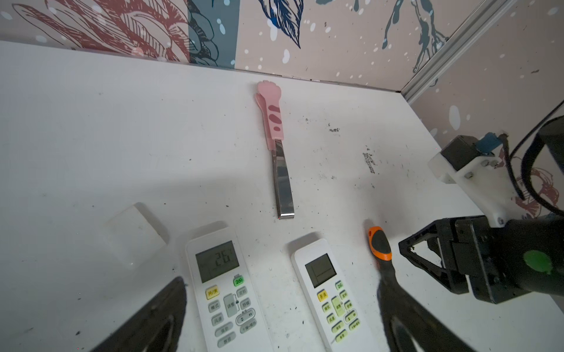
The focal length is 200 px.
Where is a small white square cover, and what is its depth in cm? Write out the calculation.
Location: (134, 235)
Edges: (114, 217), (148, 258)
Span in the image = √((148 - 114)² + (258 - 217)²) = 53 px
Real span ≈ 5.4 cm
Depth = focal length · real span / span in the image = 200 · 5.4 / 53 = 20.4 cm
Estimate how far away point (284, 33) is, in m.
0.409
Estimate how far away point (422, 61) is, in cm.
57.8
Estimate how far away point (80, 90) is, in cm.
26.4
